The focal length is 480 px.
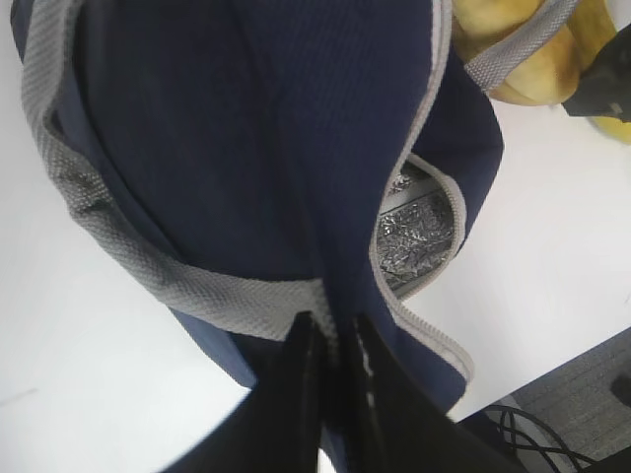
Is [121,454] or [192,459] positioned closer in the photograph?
[192,459]

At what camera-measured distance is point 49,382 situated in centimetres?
28.5

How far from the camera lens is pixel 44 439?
288 millimetres

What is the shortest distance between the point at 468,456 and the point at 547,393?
1.44 m

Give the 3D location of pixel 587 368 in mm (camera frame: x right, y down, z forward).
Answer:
(731, 397, 1317)

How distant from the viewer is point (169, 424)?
305 millimetres

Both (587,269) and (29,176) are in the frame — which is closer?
(29,176)

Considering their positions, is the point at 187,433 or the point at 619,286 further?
the point at 619,286

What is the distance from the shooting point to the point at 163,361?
0.986 ft

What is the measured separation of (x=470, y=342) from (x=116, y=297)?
0.24 meters

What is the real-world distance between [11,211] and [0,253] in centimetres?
2.5

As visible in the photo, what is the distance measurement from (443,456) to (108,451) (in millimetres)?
295

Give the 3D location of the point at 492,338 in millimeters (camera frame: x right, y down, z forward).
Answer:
(130, 87, 358)

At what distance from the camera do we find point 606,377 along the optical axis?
1337 mm

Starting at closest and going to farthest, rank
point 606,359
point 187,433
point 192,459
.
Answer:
point 192,459 → point 187,433 → point 606,359

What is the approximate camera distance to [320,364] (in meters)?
0.10

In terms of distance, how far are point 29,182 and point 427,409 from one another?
0.27 metres

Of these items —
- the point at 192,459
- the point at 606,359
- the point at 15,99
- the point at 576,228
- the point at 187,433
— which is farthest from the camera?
the point at 606,359

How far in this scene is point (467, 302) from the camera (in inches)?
13.79

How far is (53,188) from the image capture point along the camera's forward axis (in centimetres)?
27.6

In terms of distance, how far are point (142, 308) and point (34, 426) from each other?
9.0cm

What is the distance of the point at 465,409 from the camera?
0.36m

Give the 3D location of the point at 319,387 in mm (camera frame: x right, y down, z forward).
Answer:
(1, 34, 98)
